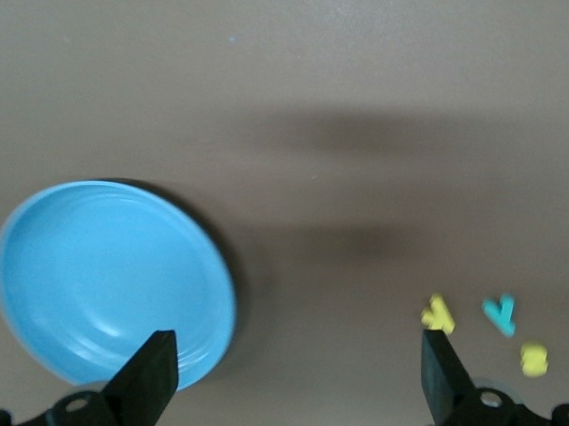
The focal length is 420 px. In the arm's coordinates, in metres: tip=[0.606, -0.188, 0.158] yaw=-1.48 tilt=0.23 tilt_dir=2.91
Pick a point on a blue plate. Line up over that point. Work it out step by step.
Blue plate: at (101, 265)
Spot straight below the gripper: (329, 195)
Offset right in the image ~ -0.195 m
Offset up in the image ~ -0.063 m
Image right, in the arm's axes = (cos(yaw), sin(yaw)) = (cos(-1.48), sin(-1.48)) = (0.091, -0.996)
Image up, in the arm's axes = (-sin(yaw), cos(yaw)) = (0.996, 0.091)
Move = offset right * image right + offset up * image up = -0.195 * (0.091, -0.996) + (-0.063) * (0.996, 0.091) = (-0.080, 0.188) m
Goal = tip + move = (0.606, -0.188) + (-0.080, 0.188) = (0.526, 0.000) m
Distance to move = sqrt((-0.080)**2 + 0.188**2) = 0.204 m
Lined up already (within 0.02 m)? 0.204 >= 0.02, so no
